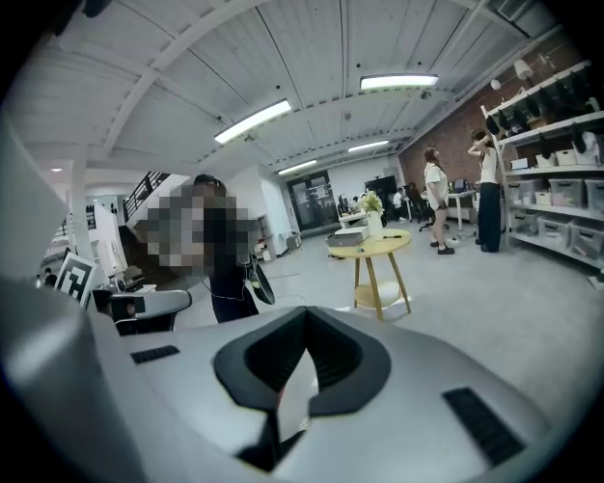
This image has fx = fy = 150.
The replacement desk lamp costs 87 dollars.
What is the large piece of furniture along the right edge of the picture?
A white shelving unit
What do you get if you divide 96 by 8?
12
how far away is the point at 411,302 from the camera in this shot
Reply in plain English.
Estimated at 1.09 m.
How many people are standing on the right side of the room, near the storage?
Two
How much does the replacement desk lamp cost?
The replacement desk lamp costs 87 dollars.
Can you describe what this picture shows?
A fisheye view from a gripper shows a bright open workspace with people standing around, a small round table, storage shelves and a brick wall.
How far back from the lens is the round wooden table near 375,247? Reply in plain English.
Depth: 0.79 m.
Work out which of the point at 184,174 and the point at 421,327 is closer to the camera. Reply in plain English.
The point at 421,327, I think.
